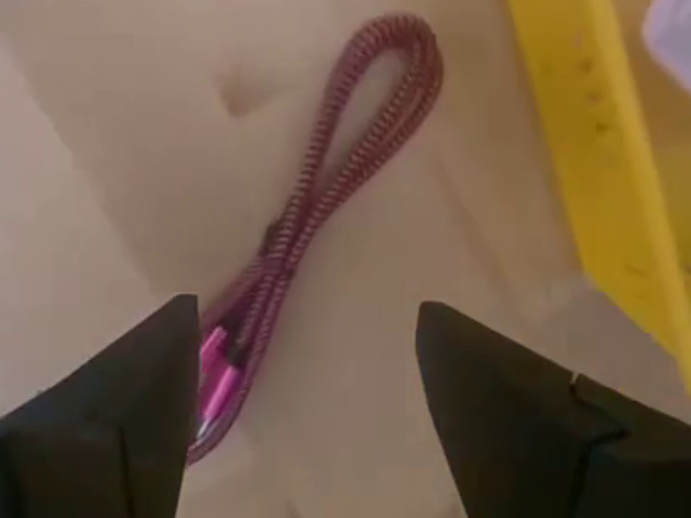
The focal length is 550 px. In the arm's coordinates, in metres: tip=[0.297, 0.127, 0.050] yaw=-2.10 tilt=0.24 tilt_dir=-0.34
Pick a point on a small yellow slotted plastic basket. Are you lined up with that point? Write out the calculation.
Small yellow slotted plastic basket: at (686, 197)
Where the gripper would land: (312, 266)
Error right in the image ~ 0.110 m
Error up in the image ~ 0.022 m
Image right, in the arm's axes = (cos(yaw), sin(yaw)) = (cos(-2.10), sin(-2.10)) = (-0.505, -0.863)
Image up, in the arm's axes = (-sin(yaw), cos(yaw)) = (0.863, -0.505)
Move = error right * image right + error up * image up = 0.110 * (-0.505, -0.863) + 0.022 * (0.863, -0.505) = (-0.037, -0.106) m
New position = tip + move = (0.297, 0.127) + (-0.037, -0.106) = (0.260, 0.021) m
Distance to move = sqrt((-0.037)**2 + (-0.106)**2) = 0.112 m
Lined up (within 0.02 m)? 0.112 >= 0.02, so no
